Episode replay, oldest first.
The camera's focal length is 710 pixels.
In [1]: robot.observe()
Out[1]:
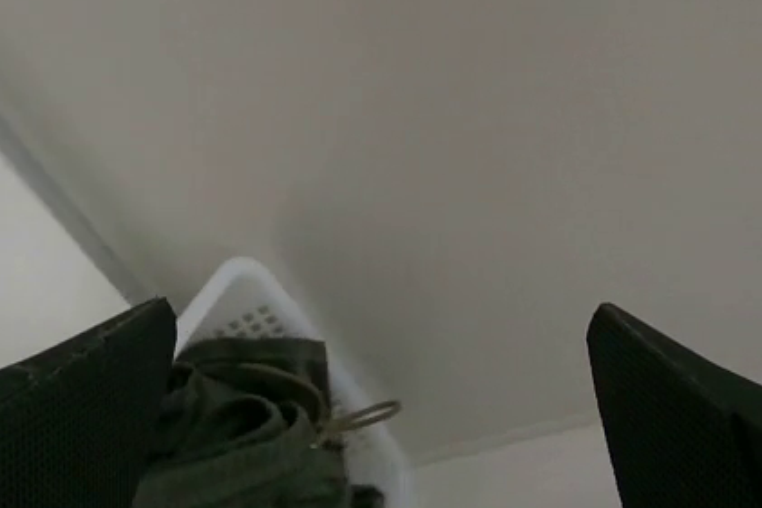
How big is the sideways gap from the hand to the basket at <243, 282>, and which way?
Left: 0.115 m.

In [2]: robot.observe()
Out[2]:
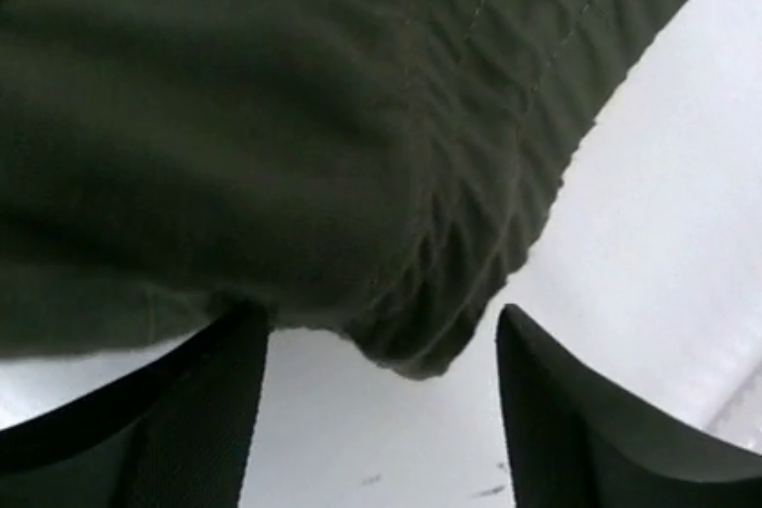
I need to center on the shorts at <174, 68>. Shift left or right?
Left.

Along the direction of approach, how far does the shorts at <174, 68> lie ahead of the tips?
0.031 m.

